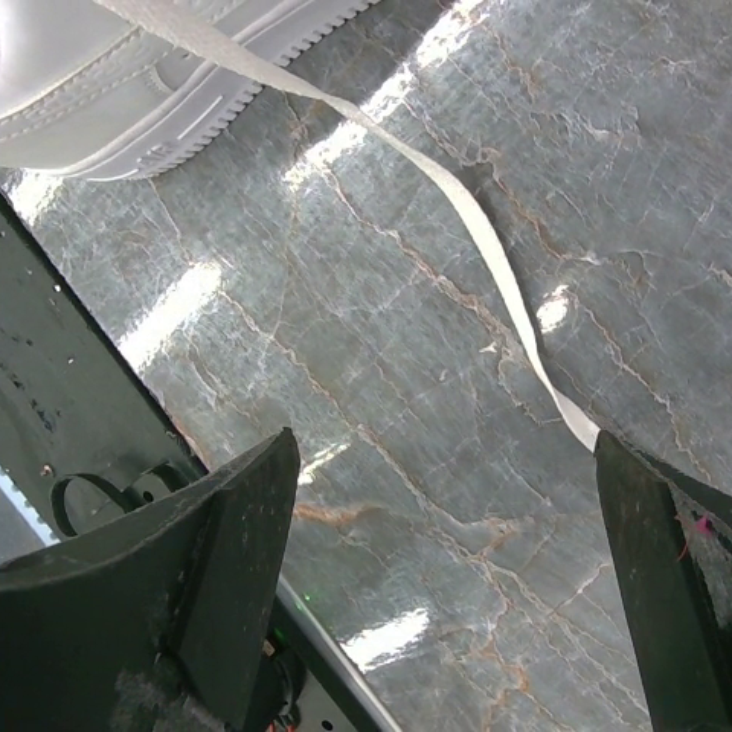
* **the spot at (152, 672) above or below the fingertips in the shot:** below
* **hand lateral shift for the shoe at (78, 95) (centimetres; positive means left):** 9.6
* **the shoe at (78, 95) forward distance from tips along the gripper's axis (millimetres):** 74
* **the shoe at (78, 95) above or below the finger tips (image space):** above
